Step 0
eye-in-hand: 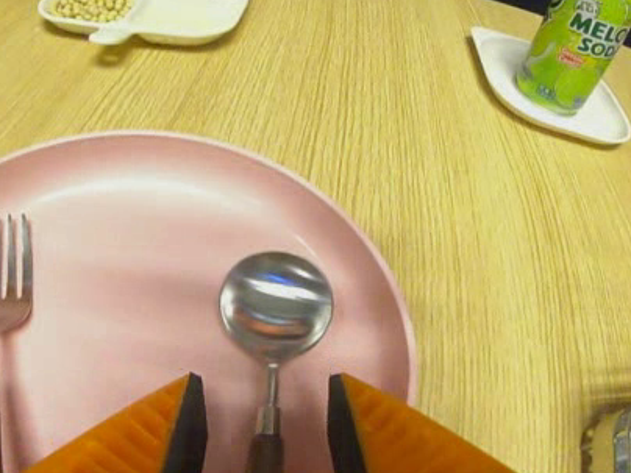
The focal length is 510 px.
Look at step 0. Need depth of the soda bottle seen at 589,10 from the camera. About 10.8 inches.
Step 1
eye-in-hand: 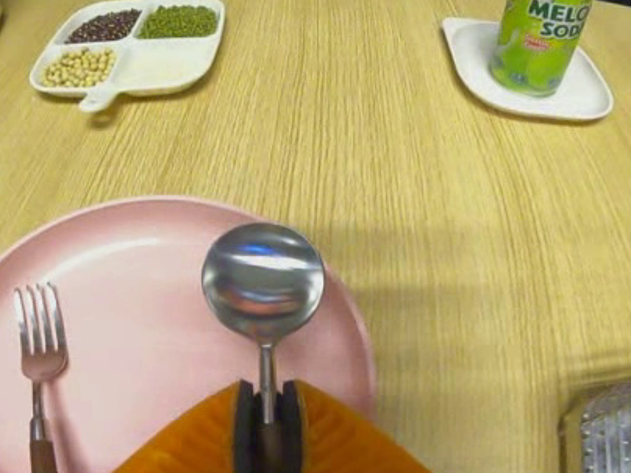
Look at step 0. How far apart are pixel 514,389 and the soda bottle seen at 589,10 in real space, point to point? roughly 10.7 inches
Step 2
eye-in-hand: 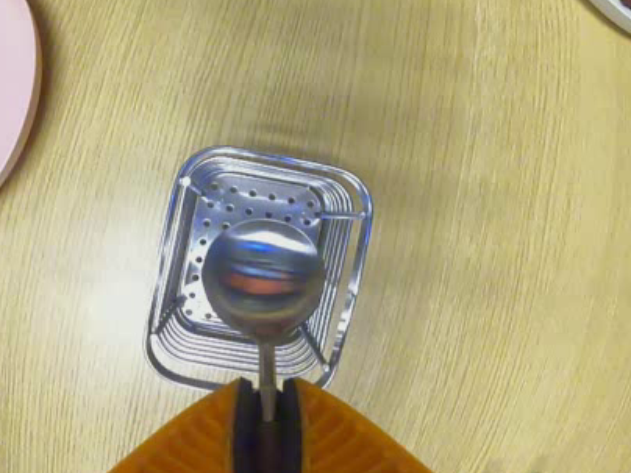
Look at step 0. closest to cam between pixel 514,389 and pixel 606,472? The closer one is pixel 606,472.
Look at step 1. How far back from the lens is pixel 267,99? Depth: 13.7 inches.
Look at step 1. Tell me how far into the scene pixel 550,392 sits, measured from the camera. About 8.8 inches from the camera.
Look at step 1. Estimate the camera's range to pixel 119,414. Pixel 119,414 sits about 8.1 inches away.
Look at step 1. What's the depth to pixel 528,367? Roughly 9.2 inches from the viewpoint.
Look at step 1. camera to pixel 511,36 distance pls 12.9 inches, roughly.
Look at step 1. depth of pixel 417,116 I'd estimate 13.6 inches.
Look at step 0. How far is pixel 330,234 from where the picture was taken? 8.3 inches.
